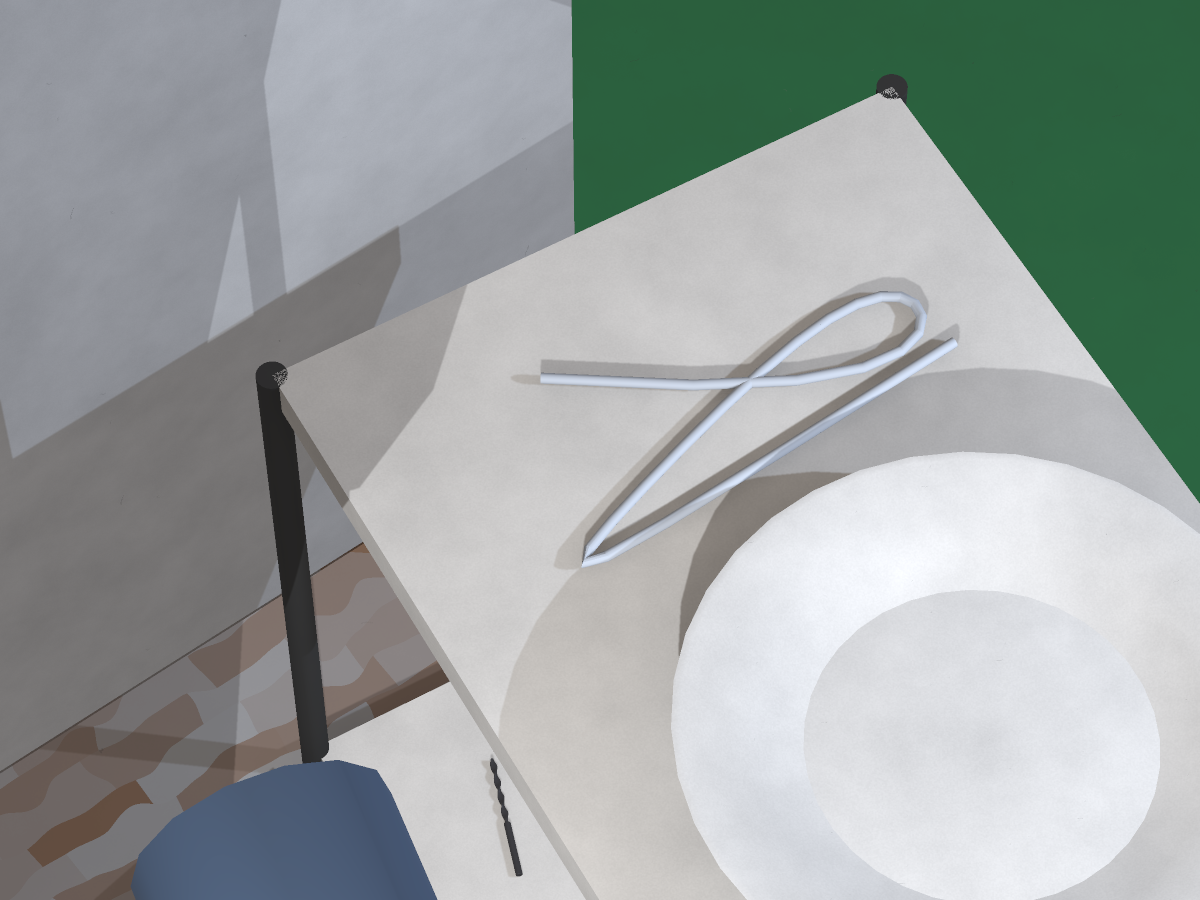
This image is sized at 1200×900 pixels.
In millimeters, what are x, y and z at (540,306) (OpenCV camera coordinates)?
(-22, -54, 1732)

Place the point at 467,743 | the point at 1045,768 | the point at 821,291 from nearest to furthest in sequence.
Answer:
the point at 1045,768
the point at 821,291
the point at 467,743

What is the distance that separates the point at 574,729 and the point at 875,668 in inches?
4.32

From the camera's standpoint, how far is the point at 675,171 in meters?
3.260

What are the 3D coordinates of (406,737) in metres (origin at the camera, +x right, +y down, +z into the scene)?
(-0.083, 0.123, 1.969)

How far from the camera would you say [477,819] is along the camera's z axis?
1948 millimetres

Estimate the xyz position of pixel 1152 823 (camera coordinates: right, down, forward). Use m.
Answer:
(0.193, 0.131, 1.611)

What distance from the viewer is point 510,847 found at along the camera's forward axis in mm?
1938

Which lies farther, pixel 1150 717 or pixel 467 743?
pixel 467 743

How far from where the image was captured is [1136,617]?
5.416 ft

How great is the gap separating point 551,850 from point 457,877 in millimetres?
41

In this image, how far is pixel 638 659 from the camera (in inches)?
65.04

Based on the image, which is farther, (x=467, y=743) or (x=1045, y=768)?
(x=467, y=743)

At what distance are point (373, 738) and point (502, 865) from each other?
0.082 metres

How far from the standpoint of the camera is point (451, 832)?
1945 mm

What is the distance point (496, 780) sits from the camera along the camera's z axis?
1.955m

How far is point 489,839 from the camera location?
6.375 ft

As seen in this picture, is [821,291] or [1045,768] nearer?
[1045,768]

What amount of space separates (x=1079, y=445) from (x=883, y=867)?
192 mm

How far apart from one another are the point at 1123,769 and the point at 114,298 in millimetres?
801

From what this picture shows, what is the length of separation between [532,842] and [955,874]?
373mm

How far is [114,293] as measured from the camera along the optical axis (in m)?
2.273

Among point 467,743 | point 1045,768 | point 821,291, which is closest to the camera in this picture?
point 1045,768
